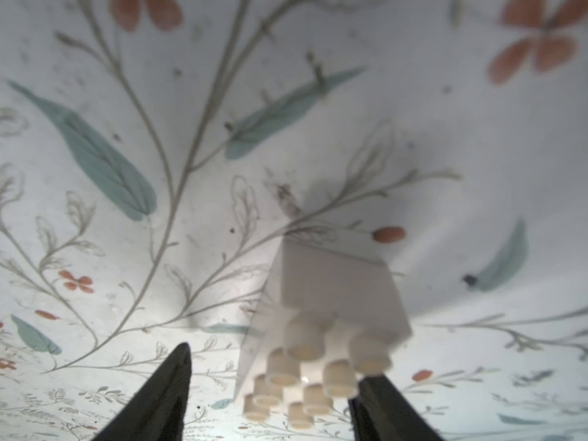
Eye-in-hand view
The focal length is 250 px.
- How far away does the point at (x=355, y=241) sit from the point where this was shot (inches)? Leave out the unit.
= 2.7
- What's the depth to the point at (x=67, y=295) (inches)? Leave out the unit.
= 3.3
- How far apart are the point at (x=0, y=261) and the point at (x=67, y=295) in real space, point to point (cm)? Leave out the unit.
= 2.2
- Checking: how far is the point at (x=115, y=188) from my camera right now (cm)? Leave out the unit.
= 5.8
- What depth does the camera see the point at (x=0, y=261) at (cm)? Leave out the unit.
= 7.4
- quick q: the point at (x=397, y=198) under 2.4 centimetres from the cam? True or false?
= False.
